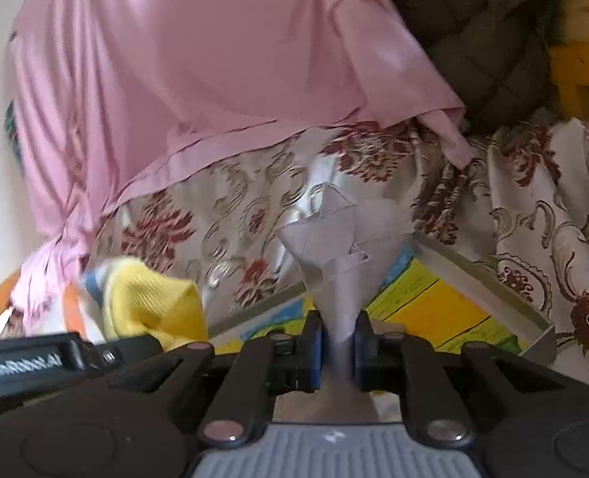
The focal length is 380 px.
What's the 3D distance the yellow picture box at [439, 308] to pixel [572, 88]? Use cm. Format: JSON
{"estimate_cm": 36.1}
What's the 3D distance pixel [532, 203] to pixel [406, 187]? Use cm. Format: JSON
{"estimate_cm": 17.5}
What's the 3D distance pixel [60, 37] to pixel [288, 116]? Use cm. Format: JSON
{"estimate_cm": 74.5}
